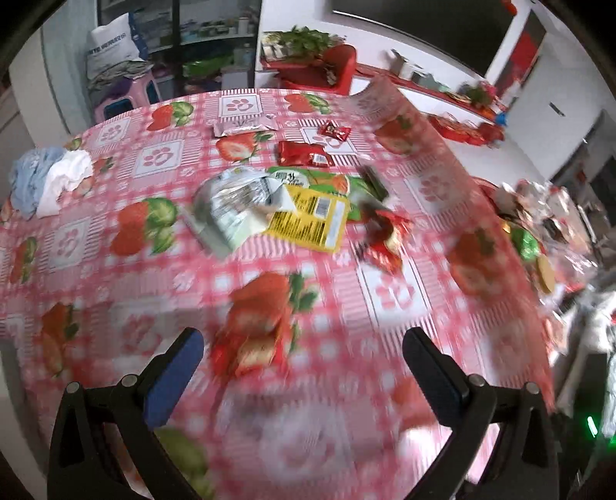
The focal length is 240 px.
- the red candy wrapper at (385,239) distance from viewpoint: 9.3 in
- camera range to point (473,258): 9.7 in
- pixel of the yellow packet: (308,219)
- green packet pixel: (320,181)
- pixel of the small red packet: (250,350)
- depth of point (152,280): 7.8 in
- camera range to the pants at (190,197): No pants visible
